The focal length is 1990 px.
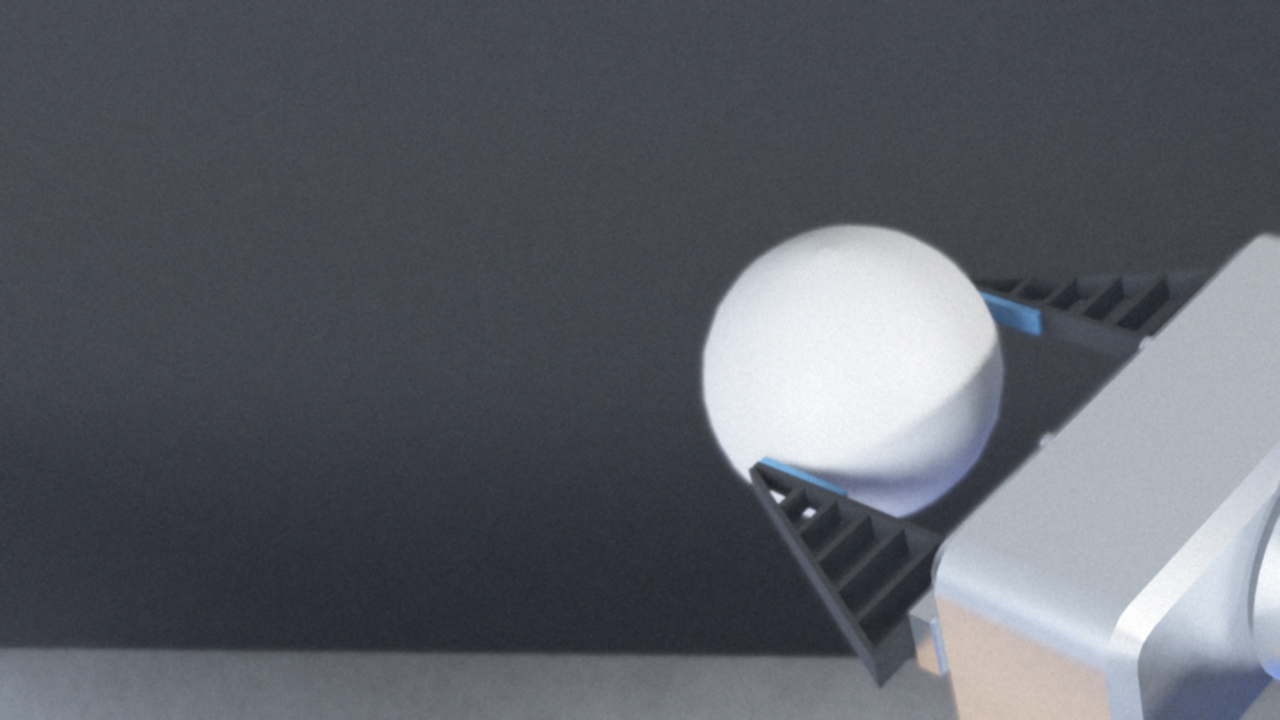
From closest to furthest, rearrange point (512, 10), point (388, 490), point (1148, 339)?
1. point (1148, 339)
2. point (512, 10)
3. point (388, 490)

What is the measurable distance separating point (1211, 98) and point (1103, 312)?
1.169ft

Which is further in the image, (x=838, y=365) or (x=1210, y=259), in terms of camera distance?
(x=1210, y=259)

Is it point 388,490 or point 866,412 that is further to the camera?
point 388,490

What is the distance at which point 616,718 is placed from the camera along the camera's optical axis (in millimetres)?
1349

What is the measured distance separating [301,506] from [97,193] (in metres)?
0.34

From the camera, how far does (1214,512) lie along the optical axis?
0.35 metres

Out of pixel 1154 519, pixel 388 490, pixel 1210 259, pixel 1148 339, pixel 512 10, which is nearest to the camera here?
pixel 1154 519

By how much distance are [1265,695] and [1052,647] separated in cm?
110.0

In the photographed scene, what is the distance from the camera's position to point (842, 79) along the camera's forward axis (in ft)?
2.49

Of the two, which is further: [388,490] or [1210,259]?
[388,490]

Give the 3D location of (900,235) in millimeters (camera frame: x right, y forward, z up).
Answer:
(57, 439, 27)

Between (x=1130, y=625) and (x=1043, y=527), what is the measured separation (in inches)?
1.08

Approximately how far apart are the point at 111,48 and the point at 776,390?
41.3 centimetres

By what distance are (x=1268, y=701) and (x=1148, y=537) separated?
1093mm

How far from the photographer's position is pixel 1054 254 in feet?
2.88

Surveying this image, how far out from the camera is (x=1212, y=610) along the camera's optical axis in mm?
351

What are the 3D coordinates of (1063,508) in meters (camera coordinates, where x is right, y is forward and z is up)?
(0.076, 0.359, -0.027)

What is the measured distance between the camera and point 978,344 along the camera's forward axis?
0.43 metres

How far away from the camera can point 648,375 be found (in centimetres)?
98.5

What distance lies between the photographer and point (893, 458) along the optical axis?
1.376ft

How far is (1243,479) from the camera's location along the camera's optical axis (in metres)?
0.35

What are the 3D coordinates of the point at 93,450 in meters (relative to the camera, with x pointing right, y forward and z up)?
(-0.293, 1.067, -0.048)
